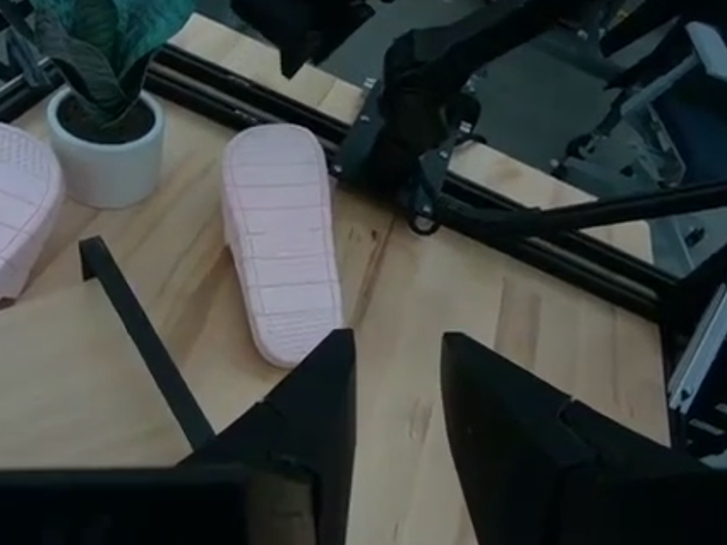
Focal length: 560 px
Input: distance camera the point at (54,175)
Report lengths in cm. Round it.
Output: 43 centimetres
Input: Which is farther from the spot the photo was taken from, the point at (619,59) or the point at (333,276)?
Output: the point at (619,59)
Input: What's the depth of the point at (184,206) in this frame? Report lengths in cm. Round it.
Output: 54 centimetres
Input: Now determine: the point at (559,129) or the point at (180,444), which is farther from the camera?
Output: the point at (559,129)
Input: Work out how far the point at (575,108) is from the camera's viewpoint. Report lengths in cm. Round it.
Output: 273 centimetres
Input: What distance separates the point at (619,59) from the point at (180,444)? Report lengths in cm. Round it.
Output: 276 centimetres
